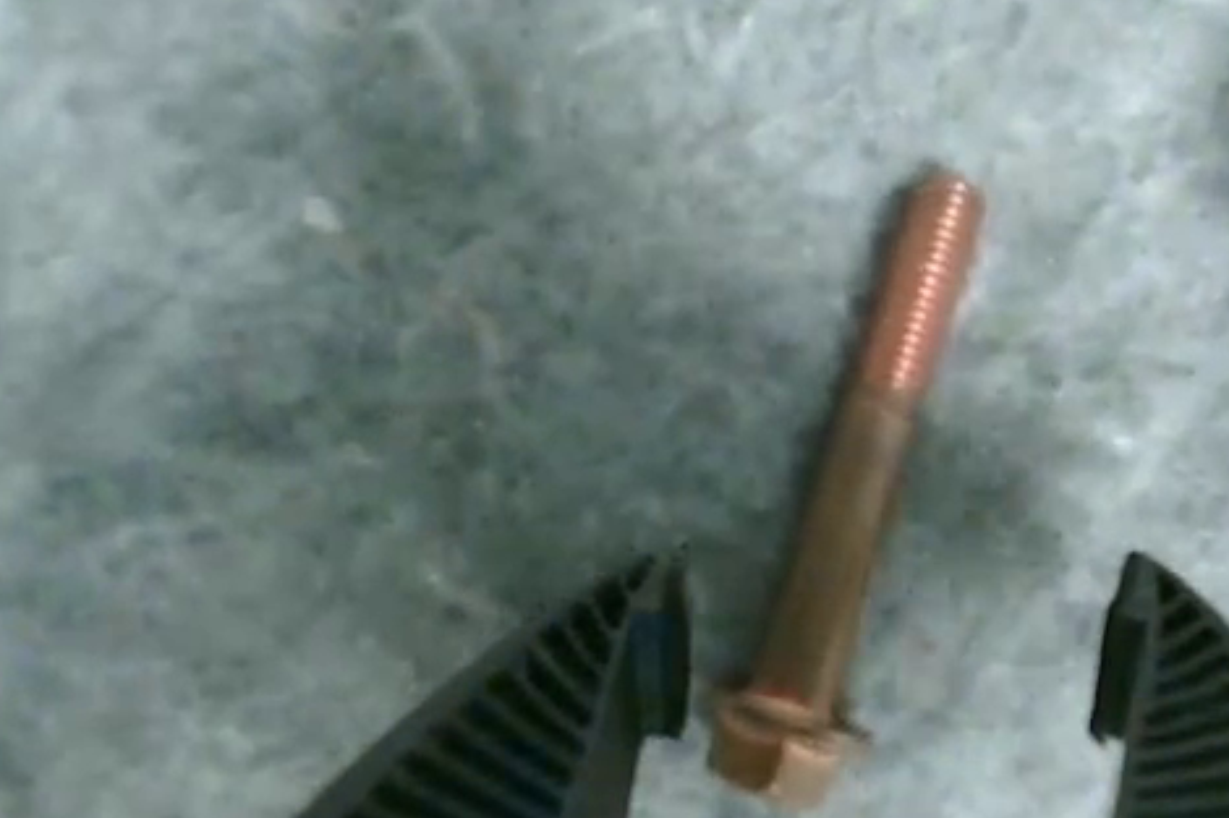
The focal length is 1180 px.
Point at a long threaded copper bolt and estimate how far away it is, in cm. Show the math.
Position in the image: (840, 534)
Edge pixels: (763, 793), (978, 192)
Size in pixels = √((978 - 763)² + (793 - 192)²) = 638 px
Physical size ≈ 7.3 cm
Depth = focal length · physical size / size in pixels = 1180 · 7.3 / 638 = 13.5 cm
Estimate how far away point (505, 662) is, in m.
0.104
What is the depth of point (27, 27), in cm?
15.3
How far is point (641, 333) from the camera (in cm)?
14.4
